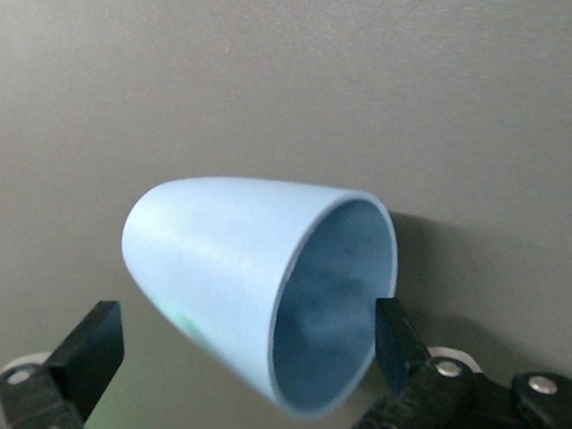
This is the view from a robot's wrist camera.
How far is the fingertip position from the light-blue tapered cup? No need to be exact. Reply in plain English.

The gap from the gripper tips to the light-blue tapered cup is around 0.05 meters.

